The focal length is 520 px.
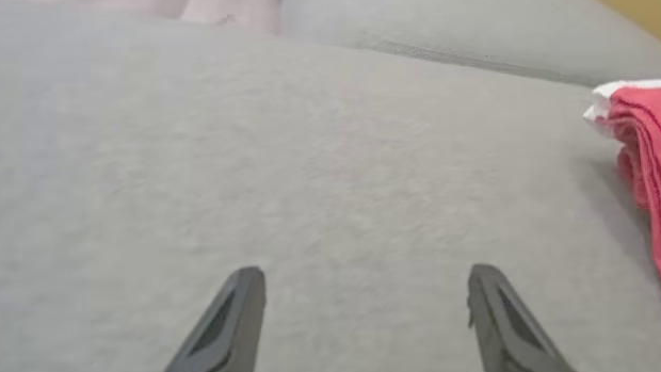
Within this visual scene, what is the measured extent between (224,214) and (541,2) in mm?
685

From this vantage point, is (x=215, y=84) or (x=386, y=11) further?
(x=386, y=11)

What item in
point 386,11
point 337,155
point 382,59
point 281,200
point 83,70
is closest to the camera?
point 281,200

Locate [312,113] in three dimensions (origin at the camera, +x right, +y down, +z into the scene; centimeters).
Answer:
(-0.9, -3.6, 27.2)

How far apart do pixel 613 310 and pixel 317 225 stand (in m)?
0.12

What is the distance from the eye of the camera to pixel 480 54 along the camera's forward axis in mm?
587

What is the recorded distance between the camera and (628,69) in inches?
24.83

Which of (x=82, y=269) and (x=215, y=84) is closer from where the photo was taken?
(x=82, y=269)

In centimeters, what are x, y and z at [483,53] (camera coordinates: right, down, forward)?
(17.1, -14.7, 58.8)

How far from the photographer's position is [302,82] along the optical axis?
0.31 metres

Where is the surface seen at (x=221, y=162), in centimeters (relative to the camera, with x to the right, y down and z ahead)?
(-4.5, -0.9, 22.0)

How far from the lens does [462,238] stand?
0.669ft

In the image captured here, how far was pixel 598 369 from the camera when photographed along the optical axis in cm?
16.2

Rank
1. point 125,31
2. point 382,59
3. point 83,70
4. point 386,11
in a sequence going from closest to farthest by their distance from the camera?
point 83,70
point 125,31
point 382,59
point 386,11

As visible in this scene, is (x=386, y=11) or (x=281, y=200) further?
(x=386, y=11)

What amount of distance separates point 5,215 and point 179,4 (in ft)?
4.93

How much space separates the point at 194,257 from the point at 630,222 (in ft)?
0.64

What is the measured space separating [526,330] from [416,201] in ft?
0.43

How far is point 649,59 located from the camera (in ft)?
2.21

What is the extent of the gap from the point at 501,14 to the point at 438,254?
1.814ft

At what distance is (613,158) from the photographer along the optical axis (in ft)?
0.96

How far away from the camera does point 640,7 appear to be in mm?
940

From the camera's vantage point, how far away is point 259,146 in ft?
0.77
